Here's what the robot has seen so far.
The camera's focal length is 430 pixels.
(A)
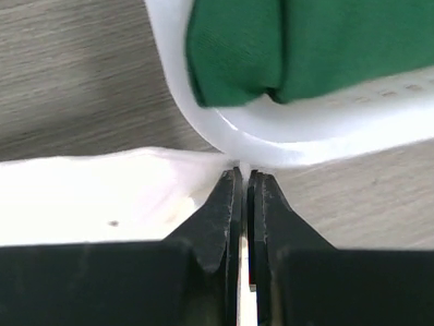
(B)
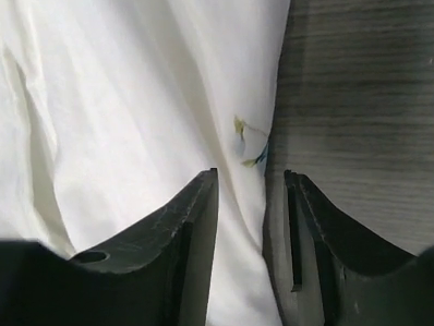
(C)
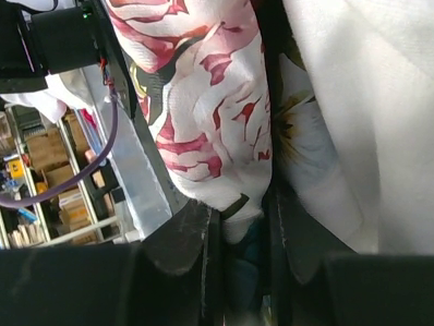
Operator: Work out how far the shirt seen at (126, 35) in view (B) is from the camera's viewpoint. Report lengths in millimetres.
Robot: 147 mm
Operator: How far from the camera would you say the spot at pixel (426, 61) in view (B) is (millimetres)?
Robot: 124 mm
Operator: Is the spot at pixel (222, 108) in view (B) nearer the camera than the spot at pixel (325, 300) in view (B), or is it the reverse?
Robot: the spot at pixel (325, 300) in view (B)
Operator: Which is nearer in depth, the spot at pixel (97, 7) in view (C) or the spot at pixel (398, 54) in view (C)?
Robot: the spot at pixel (398, 54) in view (C)
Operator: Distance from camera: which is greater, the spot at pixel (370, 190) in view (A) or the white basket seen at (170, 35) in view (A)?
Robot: the spot at pixel (370, 190) in view (A)
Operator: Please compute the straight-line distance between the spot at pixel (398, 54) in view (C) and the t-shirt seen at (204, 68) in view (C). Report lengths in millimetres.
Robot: 41 mm
